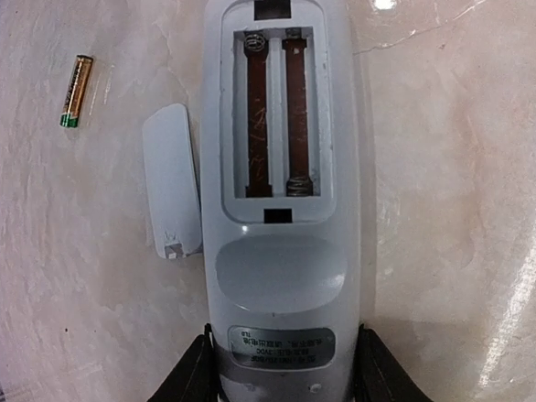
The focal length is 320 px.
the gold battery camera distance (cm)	15.3
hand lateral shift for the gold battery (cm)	11.4 to the left
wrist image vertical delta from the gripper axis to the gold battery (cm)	8.1 up
